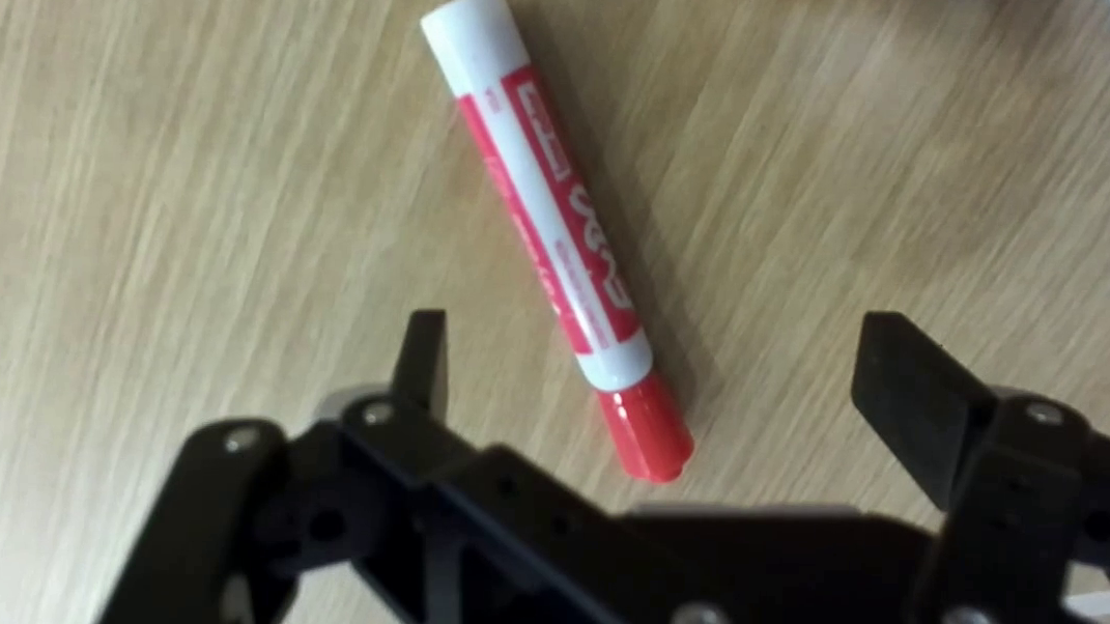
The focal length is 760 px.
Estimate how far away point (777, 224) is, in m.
0.176
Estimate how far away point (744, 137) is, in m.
0.172
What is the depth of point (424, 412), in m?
0.122
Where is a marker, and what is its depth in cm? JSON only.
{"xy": [471, 29], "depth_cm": 15.7}
